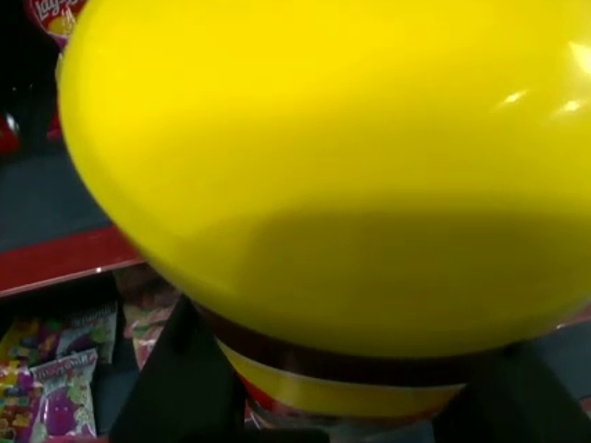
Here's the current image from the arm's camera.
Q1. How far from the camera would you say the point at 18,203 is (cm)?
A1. 42.7 cm

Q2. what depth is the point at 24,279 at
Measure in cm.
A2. 38.5 cm

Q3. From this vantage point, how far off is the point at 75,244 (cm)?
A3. 38.2 cm

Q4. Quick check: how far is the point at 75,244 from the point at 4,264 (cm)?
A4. 6.2 cm

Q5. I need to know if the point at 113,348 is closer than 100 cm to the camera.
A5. yes

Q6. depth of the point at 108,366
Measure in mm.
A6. 735 mm

